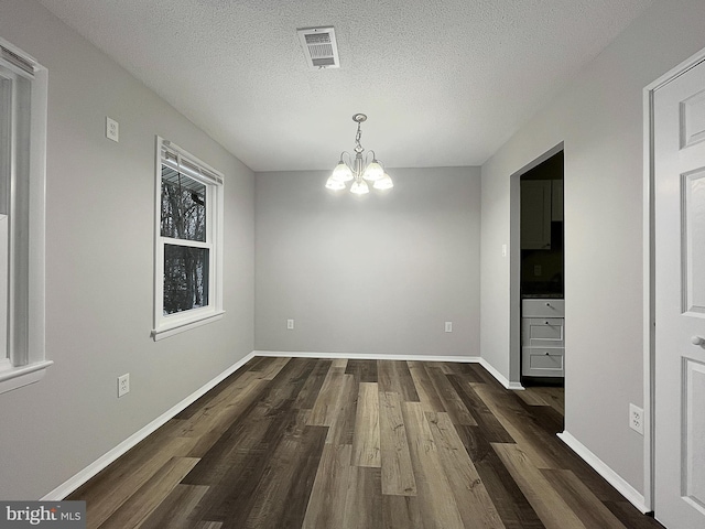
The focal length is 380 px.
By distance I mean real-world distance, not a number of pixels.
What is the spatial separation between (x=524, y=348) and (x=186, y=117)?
382 cm

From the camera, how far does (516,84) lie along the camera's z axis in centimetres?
263

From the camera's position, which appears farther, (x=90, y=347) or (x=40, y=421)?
(x=90, y=347)

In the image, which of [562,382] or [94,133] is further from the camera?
[562,382]

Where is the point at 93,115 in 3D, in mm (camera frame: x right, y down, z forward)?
(-1477, -850, 2172)

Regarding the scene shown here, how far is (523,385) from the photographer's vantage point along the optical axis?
3865mm

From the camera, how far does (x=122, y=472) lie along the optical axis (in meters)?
2.16

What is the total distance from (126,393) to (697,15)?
3521mm

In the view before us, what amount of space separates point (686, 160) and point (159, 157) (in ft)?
10.2

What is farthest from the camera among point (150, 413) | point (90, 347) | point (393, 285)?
point (393, 285)

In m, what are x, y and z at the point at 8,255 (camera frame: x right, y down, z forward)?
(-1.57, -0.04, 1.74)

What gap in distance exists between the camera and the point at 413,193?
4879mm

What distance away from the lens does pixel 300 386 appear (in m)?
3.75

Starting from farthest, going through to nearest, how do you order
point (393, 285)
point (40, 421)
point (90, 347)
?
point (393, 285) → point (90, 347) → point (40, 421)

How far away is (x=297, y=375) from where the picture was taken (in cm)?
413

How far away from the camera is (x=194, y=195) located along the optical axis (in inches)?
145

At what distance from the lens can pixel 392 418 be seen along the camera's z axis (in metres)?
2.96

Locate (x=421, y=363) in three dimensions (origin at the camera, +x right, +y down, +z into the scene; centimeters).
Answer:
(85, 122, 473)

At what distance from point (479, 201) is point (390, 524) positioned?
12.9 ft

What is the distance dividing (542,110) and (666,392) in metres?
2.20

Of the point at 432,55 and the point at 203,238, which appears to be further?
the point at 203,238

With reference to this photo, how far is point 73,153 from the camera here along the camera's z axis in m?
2.02

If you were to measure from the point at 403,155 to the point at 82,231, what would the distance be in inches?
128
